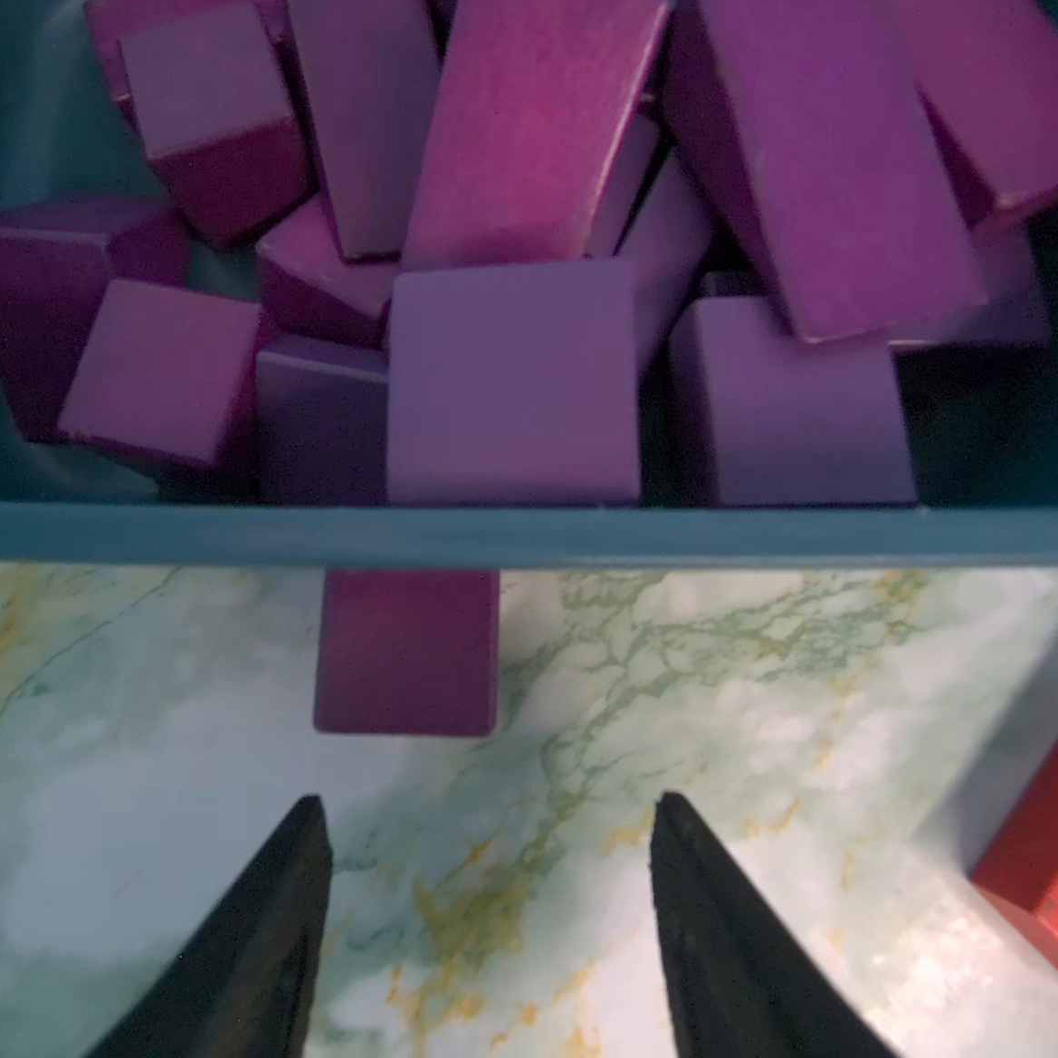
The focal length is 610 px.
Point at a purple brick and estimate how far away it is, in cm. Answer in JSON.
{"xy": [410, 625], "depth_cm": 9.6}
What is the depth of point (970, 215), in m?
0.10
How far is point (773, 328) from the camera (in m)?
0.09
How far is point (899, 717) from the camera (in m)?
0.12
